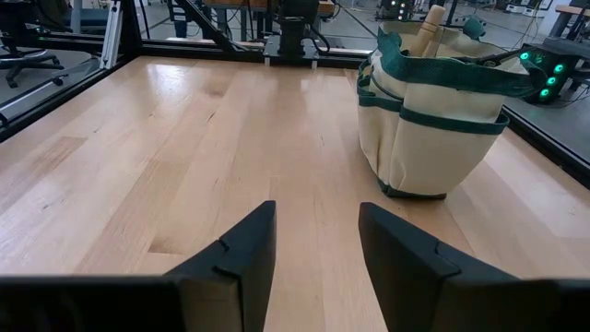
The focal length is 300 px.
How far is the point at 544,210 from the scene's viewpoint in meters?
0.321

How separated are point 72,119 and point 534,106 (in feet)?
12.633

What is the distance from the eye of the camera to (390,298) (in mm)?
81

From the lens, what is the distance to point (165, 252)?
24.6 cm

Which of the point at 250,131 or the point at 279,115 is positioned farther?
the point at 279,115

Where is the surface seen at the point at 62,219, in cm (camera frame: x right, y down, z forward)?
(-20.9, 4.9, 26.6)

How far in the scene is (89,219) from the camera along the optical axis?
26.8cm

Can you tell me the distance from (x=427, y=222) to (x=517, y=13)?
16.162 feet

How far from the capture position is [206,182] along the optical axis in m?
0.324

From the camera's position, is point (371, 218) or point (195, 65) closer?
point (371, 218)

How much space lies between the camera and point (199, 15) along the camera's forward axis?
636mm

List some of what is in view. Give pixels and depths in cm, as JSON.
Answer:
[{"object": "bag", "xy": [433, 110], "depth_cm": 25.0}]

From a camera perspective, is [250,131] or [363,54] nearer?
[250,131]

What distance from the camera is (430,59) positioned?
0.236 metres

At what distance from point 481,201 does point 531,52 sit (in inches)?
151.91

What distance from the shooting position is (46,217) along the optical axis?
0.879 feet

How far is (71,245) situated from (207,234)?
10.9cm

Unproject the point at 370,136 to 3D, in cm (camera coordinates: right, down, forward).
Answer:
(8.4, -3.3, 32.9)
